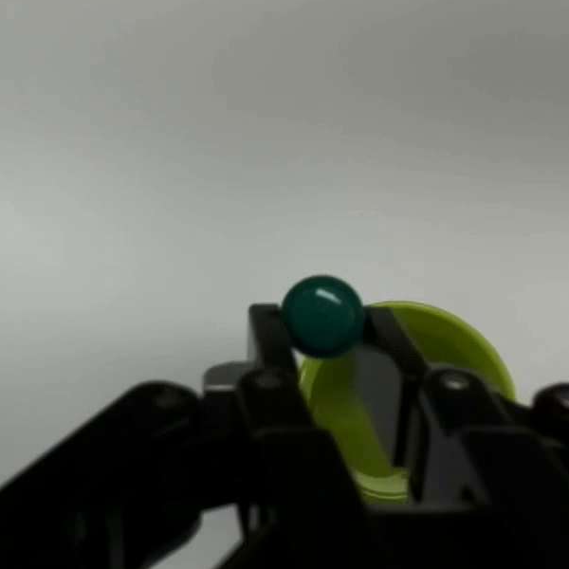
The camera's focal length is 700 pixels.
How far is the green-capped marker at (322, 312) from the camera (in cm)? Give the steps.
Physical size ~ 2.0 cm
Edges: (308, 278), (340, 354)
Apparent size = sqrt((340 - 308)**2 + (354 - 278)**2) = 82 px
Depth = focal length * physical size / apparent size = 700 * 2.0 / 82 = 17.1 cm
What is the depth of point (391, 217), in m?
0.390
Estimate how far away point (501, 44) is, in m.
0.408
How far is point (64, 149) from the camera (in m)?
0.443
